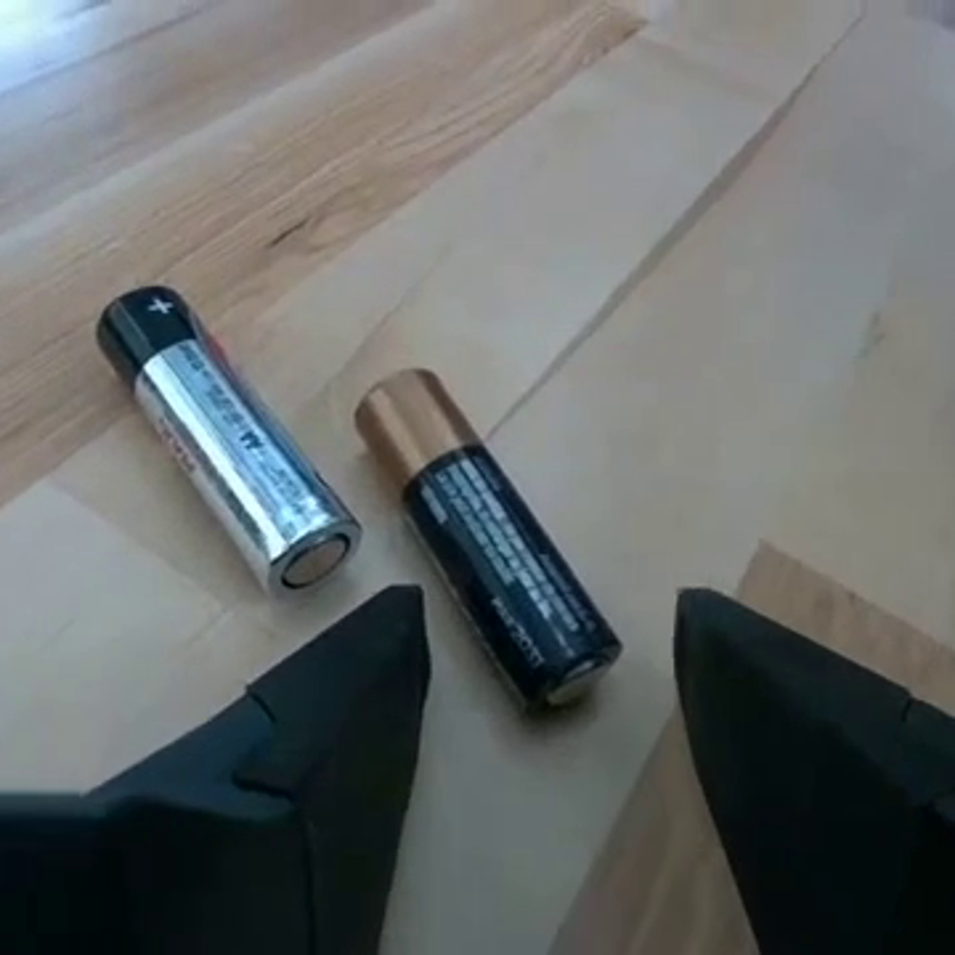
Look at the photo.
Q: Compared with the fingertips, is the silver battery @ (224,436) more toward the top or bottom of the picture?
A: top
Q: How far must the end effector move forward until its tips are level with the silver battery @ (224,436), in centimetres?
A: 0.9
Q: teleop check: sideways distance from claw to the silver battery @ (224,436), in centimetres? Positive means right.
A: -4.2
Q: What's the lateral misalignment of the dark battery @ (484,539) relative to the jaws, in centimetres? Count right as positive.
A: -0.8
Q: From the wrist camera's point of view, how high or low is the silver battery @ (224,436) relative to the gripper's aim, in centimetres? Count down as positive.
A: -2.4
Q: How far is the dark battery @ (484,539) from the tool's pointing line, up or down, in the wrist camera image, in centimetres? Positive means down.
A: -1.3
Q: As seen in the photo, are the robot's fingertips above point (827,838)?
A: yes
